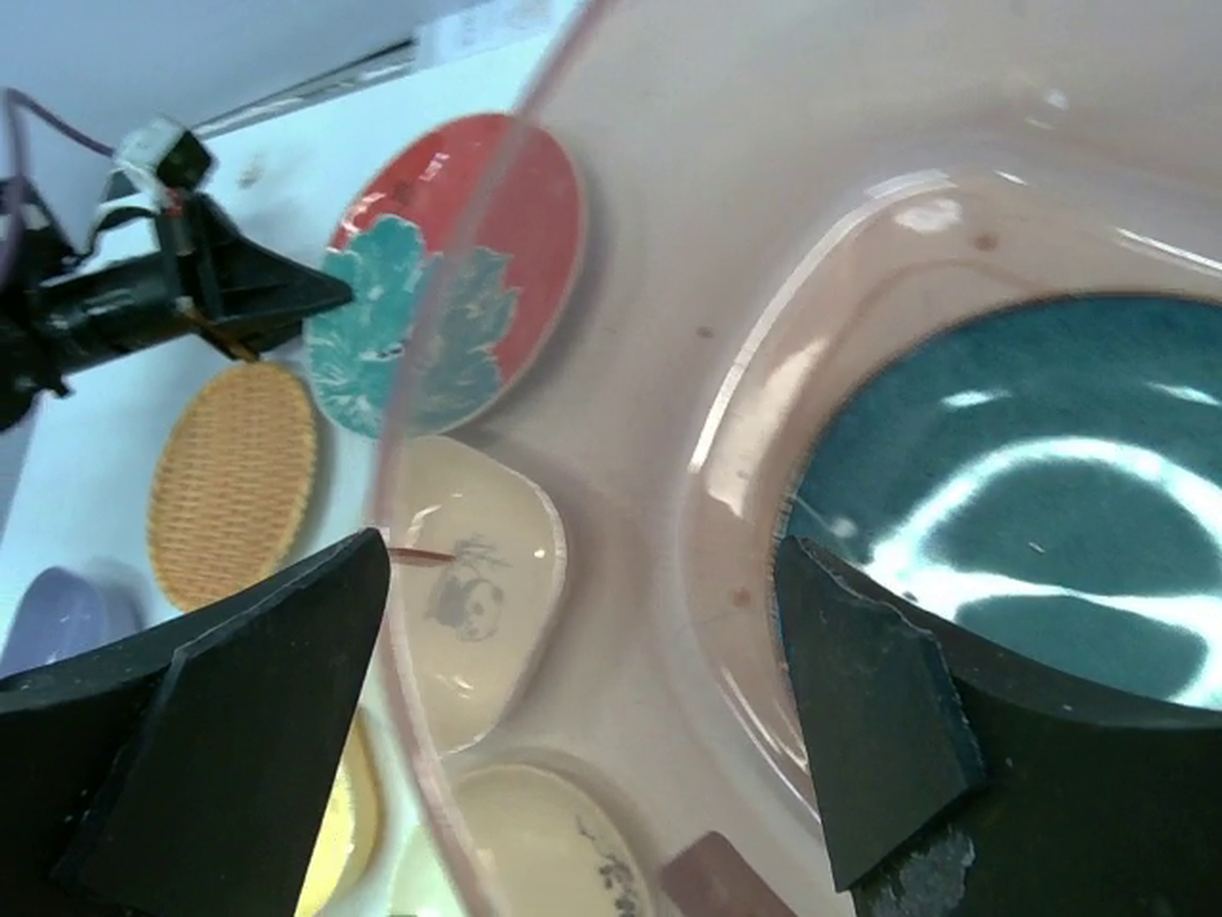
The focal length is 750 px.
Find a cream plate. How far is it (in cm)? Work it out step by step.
Position in the image: (482, 612)
Opposite edges: (472, 741), (486, 457)
Apparent size = sqrt((486 - 472)^2 + (741 - 457)^2) = 284 px
Actual size ≈ 14.9 cm
Depth = focal length * actual size / apparent size = 750 * 14.9 / 284 = 39.3 cm
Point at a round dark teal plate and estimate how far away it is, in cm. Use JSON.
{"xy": [1020, 476], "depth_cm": 27.5}
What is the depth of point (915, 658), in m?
0.086
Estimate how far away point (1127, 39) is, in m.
0.306
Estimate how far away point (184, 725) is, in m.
0.081
